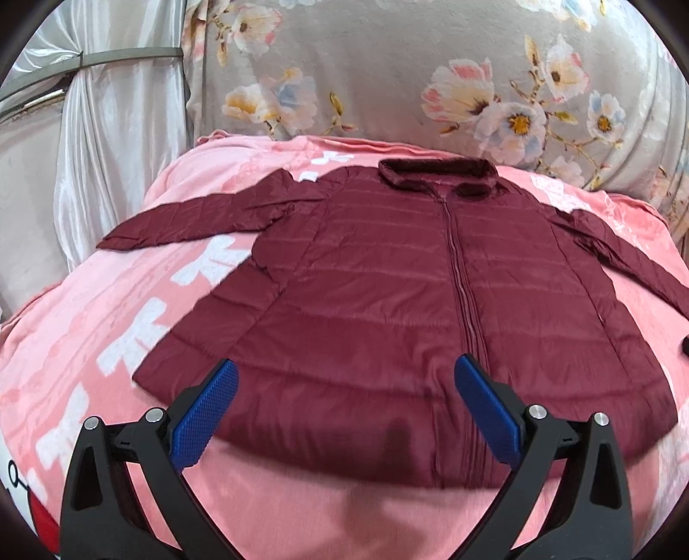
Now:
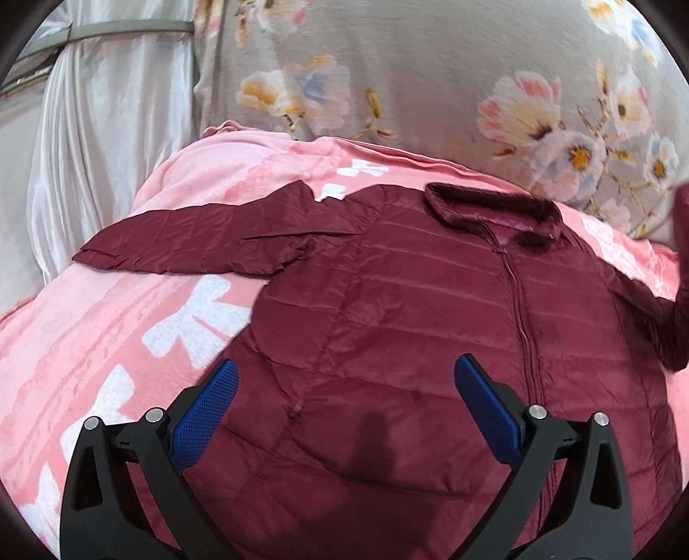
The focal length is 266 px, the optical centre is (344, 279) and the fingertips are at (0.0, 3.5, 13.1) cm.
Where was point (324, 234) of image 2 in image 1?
[301, 200]
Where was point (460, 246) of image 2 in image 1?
[406, 200]
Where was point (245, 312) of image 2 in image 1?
[247, 251]
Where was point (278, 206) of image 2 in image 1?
[266, 186]
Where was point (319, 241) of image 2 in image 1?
[297, 205]
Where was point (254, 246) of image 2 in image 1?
[251, 213]
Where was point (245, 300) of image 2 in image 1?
[246, 245]
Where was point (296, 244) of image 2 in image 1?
[280, 208]
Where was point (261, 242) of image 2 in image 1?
[255, 210]
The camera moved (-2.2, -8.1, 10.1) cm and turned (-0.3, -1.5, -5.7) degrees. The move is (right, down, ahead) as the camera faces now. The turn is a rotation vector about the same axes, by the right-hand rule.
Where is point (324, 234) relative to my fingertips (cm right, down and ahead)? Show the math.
In image 1: (301, 200)
Lens distortion: too large to triangulate
Depth ≈ 30.7 cm
Right of the camera = (x - centre x) · depth / focal length = (324 - 344) · 30.7 / 266 = -2.3 cm
Down from the camera = (y - centre y) · depth / focal length = (234 - 279) · 30.7 / 266 = -5.2 cm
Offset = (right, down, depth) - fingertips = (-2.3, -5.2, 30.7) - (0.0, 3.5, 13.1) = (-2.3, -8.7, 17.6) cm
If I closed now, would that point be between the fingertips? no
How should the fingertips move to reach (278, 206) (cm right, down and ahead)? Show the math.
In image 1: (266, 186)
Lens distortion: too large to triangulate
Depth ≈ 33.9 cm
Right of the camera ≈ -8.8 cm
Down from the camera ≈ -9.8 cm
Offset = (right, down, depth) - fingertips = (-8.8, -9.8, 33.9) - (0.0, 3.5, 13.1) = (-8.8, -13.3, 20.8) cm
If I closed now, would that point be between the fingertips? no
